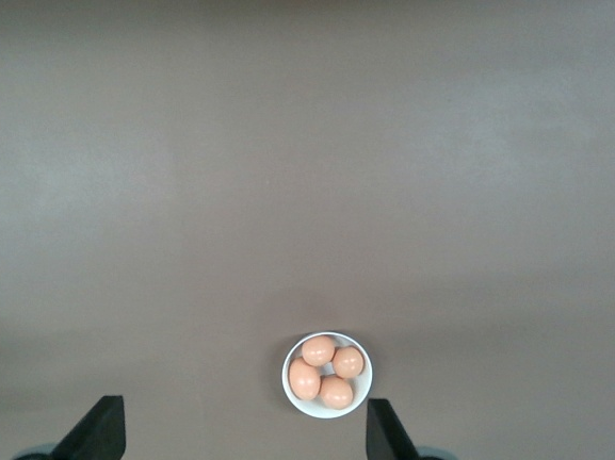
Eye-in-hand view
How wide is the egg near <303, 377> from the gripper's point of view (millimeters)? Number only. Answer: 41
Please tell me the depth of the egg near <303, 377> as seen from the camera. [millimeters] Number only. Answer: 542
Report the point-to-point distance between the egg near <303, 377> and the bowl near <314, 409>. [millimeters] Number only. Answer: 50
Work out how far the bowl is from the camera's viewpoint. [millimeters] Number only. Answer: 551
